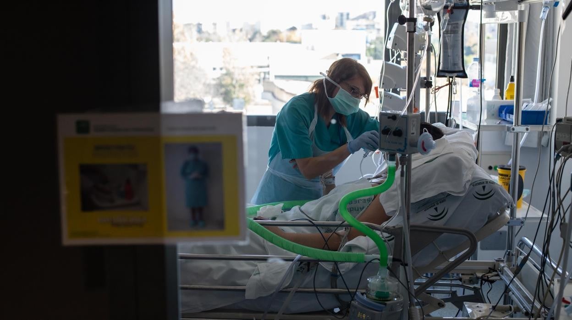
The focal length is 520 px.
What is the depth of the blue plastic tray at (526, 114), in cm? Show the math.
Opposite edges: (497, 112), (548, 119)
Real span ~ 27.1 cm
Span in the image = sqrt((548 - 497)**2 + (119 - 112)**2) = 51 px
Distance from the camera = focal length * real span / span in the image = 520 * 27.1 / 51 = 276.3 cm
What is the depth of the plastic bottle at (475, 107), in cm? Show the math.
Opposite edges: (477, 94), (476, 124)
Real span ~ 16.9 cm
Span in the image = sqrt((477 - 476)**2 + (124 - 94)**2) = 30 px
Distance from the camera = focal length * real span / span in the image = 520 * 16.9 / 30 = 292.9 cm
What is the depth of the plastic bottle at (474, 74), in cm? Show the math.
Opposite edges: (473, 57), (474, 88)
Real span ~ 18.7 cm
Span in the image = sqrt((474 - 473)**2 + (88 - 57)**2) = 31 px
Distance from the camera = focal length * real span / span in the image = 520 * 18.7 / 31 = 313.7 cm
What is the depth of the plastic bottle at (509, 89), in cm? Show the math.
Opposite edges: (511, 75), (508, 100)
Real span ~ 14.1 cm
Span in the image = sqrt((511 - 508)**2 + (100 - 75)**2) = 25 px
Distance from the camera = focal length * real span / span in the image = 520 * 14.1 / 25 = 293.3 cm
